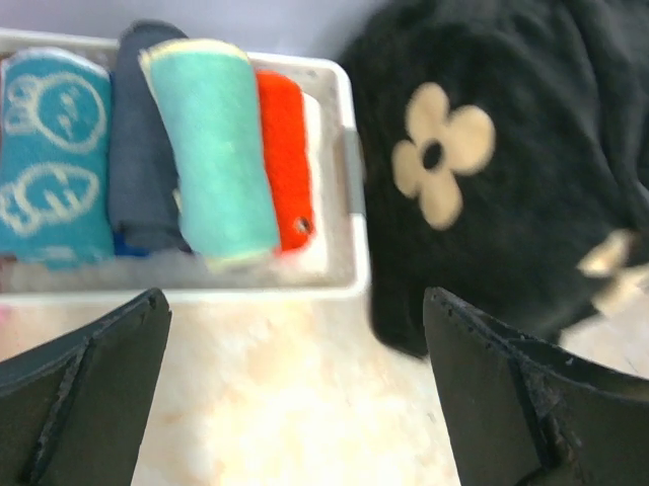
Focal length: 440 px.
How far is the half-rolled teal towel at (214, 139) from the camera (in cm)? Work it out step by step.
Physical size ≈ 13.6 cm
Endpoints: (190, 39), (245, 263)
Size in pixels = √((245 − 190)² + (263 − 39)²) = 231 px
Depth = focal length × physical size / size in pixels = 440 × 13.6 / 231 = 25.9 cm
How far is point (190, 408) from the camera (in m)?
0.366
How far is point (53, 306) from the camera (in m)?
0.360
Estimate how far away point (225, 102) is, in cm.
26.1
